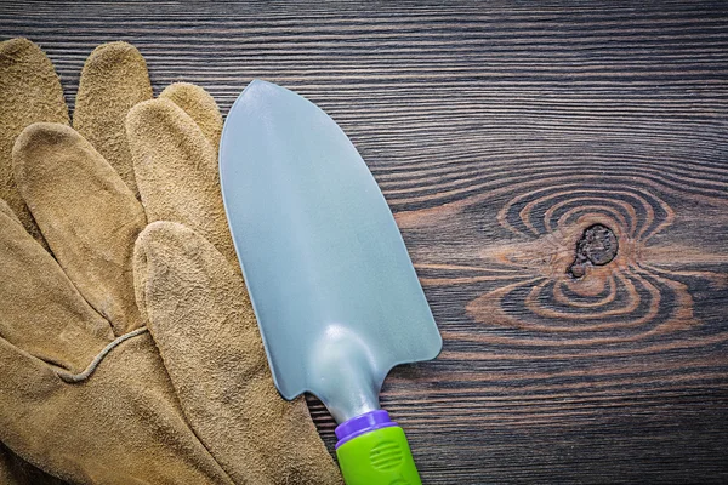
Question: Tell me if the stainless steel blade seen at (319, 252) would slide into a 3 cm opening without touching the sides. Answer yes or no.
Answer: No

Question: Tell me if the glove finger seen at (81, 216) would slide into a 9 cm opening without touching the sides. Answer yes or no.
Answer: Yes

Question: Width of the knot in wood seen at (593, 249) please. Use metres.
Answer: 0.018

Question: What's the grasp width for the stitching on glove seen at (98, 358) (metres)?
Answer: 0.004

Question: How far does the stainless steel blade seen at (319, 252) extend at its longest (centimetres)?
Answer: 15.9

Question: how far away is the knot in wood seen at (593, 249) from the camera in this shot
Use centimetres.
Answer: 39.2

